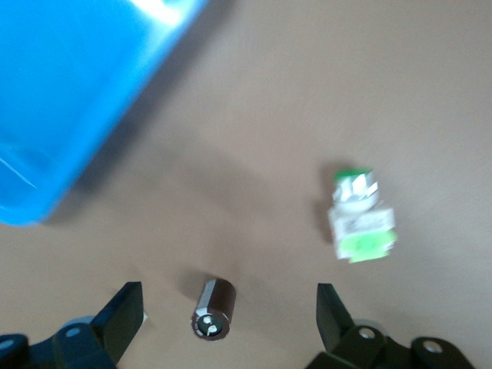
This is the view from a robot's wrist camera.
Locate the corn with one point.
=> No corn in view
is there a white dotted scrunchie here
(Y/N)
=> N
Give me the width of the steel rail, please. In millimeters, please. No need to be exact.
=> Not found
